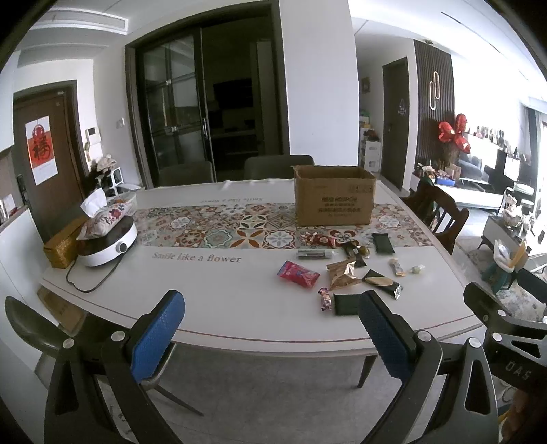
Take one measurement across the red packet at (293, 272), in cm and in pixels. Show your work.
Real size ≈ 8.0 cm
Edges: (281, 267), (315, 281)
Apparent size = √((315 - 281)² + (281 - 267)²) = 37 px
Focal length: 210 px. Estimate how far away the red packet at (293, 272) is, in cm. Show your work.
Depth = focal length × real size / apparent size = 210 × 8.0 / 37 = 45.4 cm
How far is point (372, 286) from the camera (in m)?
0.399
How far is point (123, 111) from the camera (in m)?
1.486
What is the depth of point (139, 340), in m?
0.065
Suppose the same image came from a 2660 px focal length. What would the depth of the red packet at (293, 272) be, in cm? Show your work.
Depth = focal length × real size / apparent size = 2660 × 8.0 / 37 = 575.1 cm
